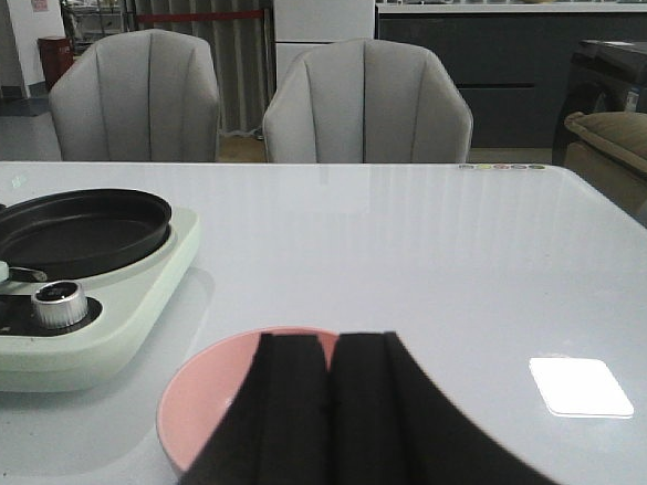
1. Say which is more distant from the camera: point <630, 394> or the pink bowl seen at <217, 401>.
point <630, 394>
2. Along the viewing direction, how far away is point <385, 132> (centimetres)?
133.6 cm
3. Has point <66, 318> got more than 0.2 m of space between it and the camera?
yep
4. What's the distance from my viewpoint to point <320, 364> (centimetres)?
10.5 cm
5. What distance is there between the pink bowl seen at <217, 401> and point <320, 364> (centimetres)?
26.0 cm
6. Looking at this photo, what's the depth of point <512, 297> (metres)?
0.527 m
